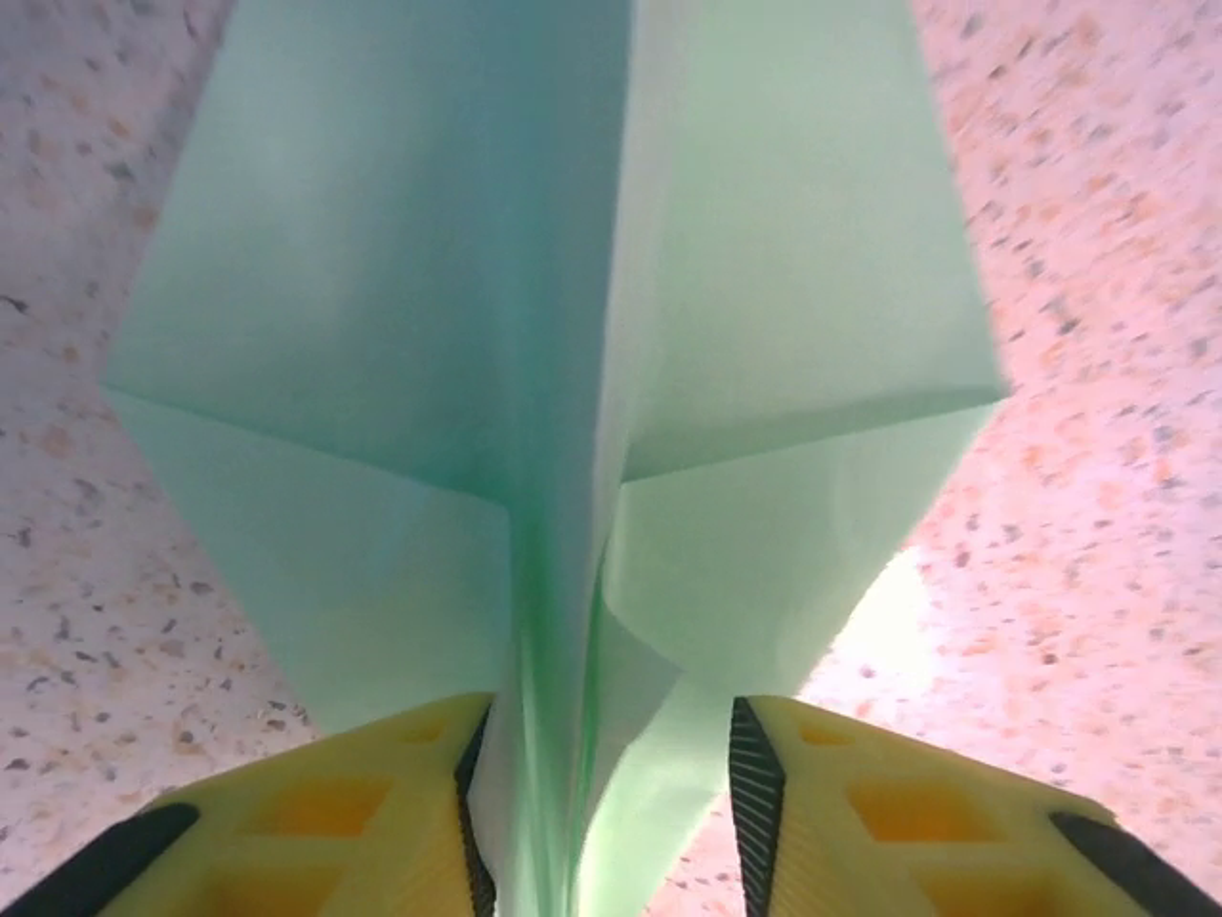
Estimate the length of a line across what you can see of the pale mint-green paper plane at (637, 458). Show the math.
Actual size ≈ 12.6 cm
Opposite edges: (149, 458), (957, 458)
Size in the image = 957 − 149 = 808 px
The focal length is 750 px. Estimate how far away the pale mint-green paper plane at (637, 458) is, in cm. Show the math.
Depth = focal length × actual size ÷ size in the image = 750 × 12.6 ÷ 808 = 11.7 cm
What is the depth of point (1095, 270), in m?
0.124
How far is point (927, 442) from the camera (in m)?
0.124
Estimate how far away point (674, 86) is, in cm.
10.9
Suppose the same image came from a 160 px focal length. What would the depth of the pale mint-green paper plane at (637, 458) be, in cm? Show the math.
Depth = focal length × actual size ÷ size in the image = 160 × 12.6 ÷ 808 = 2.5 cm
